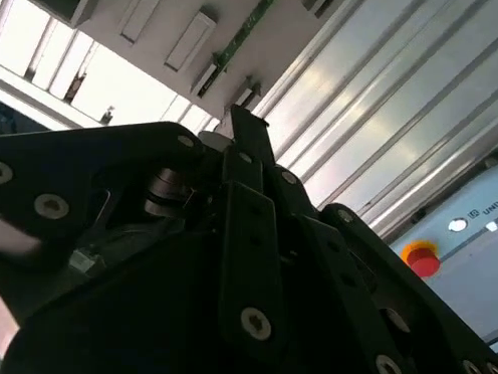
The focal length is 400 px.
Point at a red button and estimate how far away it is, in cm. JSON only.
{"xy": [424, 261], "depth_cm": 39.4}
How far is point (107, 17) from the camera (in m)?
0.327
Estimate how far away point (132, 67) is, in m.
0.358
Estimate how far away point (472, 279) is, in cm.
43.7
